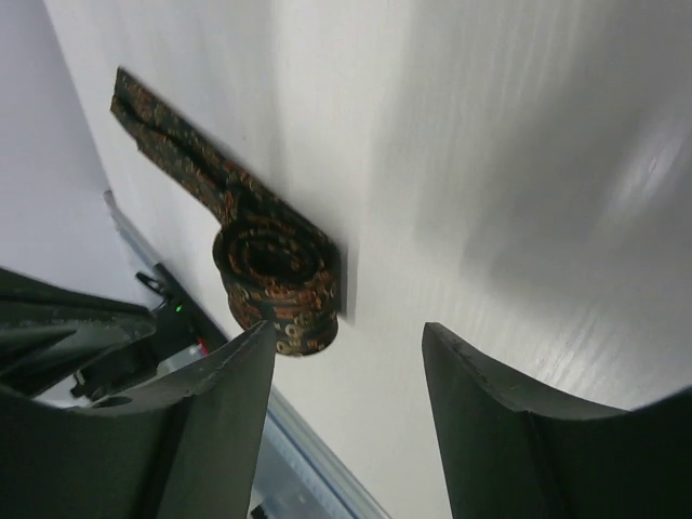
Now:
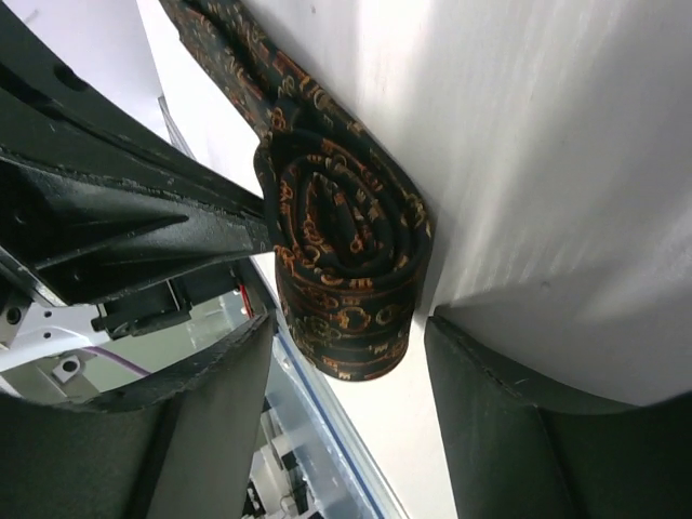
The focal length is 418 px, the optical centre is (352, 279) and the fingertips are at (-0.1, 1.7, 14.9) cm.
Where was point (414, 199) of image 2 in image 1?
[315, 230]
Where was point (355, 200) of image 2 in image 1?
[280, 244]
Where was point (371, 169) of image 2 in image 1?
[285, 223]
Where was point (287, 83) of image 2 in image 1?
[232, 177]
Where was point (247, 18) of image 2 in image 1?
[202, 140]
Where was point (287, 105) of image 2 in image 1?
[233, 189]
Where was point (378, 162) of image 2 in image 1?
[290, 218]
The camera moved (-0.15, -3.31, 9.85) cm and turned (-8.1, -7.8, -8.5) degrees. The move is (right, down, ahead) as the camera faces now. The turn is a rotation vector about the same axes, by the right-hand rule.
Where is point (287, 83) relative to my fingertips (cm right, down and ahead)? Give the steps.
In image 1: (232, 177)
Lens distortion: small
Corrected for the turn = (232, 177) rotated by (8.1, 7.8, 8.5) degrees = (308, 103)
Parallax in x = 308 − 287 = 21 px
Pixels from centre = 308 − 352 = -44 px
Depth = (focal length × move right − pixels from centre × move ahead) ÷ parallax = (418 × (-0.15) − (-44) × 9.85) ÷ 21 = (-62.7 − (-433.4)) ÷ 21 = 370.7 ÷ 21 = 17.7 cm
Right of the camera ≈ -2.8 cm
Down from the camera ≈ -8.4 cm
From the fingertips = (right, down, depth) − fingertips = (-2.8, -8.4, 17.7) − (-0.1, 1.7, 14.9) = (-2.7, -10.1, 2.8) cm
Between the fingers? no
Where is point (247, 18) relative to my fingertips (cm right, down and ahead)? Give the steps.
In image 1: (202, 140)
Lens distortion: small
Corrected for the turn = (202, 140) rotated by (8.1, 7.8, 8.5) degrees = (283, 60)
Parallax in y = 60 − 18 = 42 px
Pixels from centre = 60 − 279 = -219 px
Depth = (focal length × move down − pixels from centre × move ahead) ÷ parallax = (418 × (-3.31) − (-219) × 9.85) ÷ 42 = (-1383.58 − (-2157.15)) ÷ 42 = 773.57 ÷ 42 = 18.4 cm
Right of the camera ≈ -4.8 cm
Down from the camera ≈ -11.9 cm
From the fingertips = (right, down, depth) − fingertips = (-4.8, -11.9, 18.4) − (-0.1, 1.7, 14.9) = (-4.7, -13.6, 3.5) cm
Between the fingers? no
